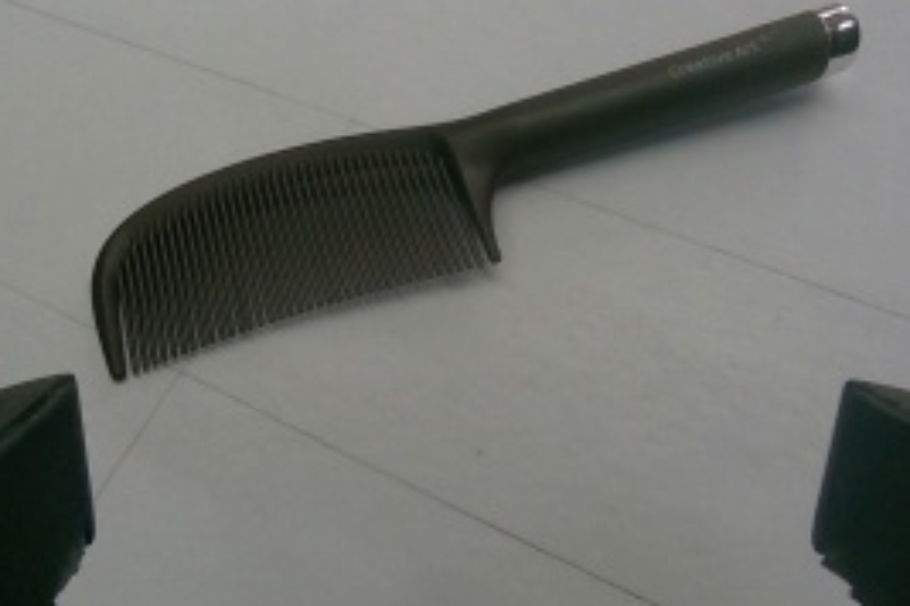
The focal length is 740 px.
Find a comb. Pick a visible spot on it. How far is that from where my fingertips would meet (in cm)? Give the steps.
Where the fingertips would meet: at (439, 406), depth ~ 11.2 cm
Comb: at (335, 219), depth ~ 20.3 cm
Ahead = object depth - fingertip depth = 20.3 - 11.2 = 9.1 cm
Right of the fingertips ~ -2.1 cm
Down from the fingertips ~ -4.6 cm
Total distance = sqrt(ahead**2 + right**2 + down**2) = sqrt(9.1**2 + (-2.1)**2 + (-4.6)**2) = 10.4 cm
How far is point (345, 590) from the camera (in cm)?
16.8
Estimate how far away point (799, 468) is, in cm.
17.1
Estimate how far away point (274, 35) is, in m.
0.243
